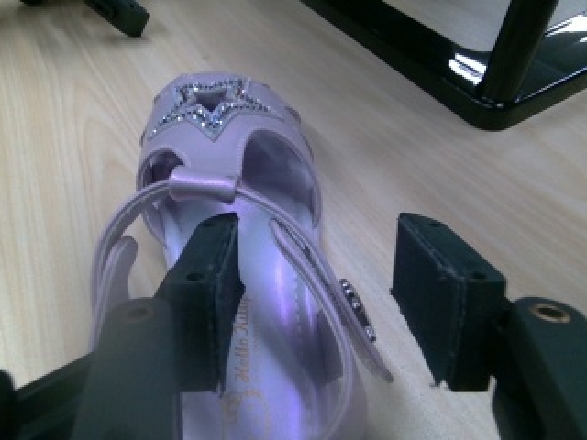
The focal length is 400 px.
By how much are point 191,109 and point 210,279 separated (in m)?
0.088

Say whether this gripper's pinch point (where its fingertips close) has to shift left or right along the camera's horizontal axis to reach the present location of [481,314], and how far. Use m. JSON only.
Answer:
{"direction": "right", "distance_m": 0.027}

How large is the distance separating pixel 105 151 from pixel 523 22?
0.654 ft

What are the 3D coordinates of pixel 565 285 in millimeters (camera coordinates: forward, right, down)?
(143, 96, 23)

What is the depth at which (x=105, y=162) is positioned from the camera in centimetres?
20.1

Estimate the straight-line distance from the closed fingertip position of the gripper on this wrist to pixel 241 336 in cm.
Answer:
3.8

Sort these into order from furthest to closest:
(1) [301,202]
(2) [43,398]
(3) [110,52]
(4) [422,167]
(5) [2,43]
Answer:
(5) [2,43]
(3) [110,52]
(4) [422,167]
(1) [301,202]
(2) [43,398]

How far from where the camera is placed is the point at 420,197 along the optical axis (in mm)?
172

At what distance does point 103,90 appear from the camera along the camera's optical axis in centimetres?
24.0

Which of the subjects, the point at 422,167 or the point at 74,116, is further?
the point at 74,116

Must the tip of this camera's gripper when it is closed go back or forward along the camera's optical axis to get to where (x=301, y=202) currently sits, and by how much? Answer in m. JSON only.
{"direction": "forward", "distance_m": 0.047}

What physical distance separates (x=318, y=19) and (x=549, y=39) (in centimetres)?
13.7

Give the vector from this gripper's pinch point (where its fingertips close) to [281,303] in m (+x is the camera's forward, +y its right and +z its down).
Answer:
(0.016, -0.009, 0.021)

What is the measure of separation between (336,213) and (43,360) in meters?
0.124

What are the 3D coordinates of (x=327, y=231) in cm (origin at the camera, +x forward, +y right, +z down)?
(16.5, 1.4, 0.5)

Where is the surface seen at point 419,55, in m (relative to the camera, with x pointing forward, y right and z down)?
(0.212, 0.066, -0.087)

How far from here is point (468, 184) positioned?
17.4cm

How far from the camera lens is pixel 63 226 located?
177 millimetres

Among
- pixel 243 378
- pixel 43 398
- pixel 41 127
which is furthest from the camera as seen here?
pixel 41 127

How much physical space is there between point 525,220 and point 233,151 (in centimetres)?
11.9

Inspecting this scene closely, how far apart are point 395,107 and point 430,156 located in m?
0.038

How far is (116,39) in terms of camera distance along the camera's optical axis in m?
0.278

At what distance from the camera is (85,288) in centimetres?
15.6

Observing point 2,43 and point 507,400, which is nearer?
point 507,400

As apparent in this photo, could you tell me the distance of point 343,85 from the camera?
0.731ft

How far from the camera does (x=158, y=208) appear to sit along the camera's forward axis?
163 millimetres

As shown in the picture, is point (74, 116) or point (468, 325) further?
point (74, 116)
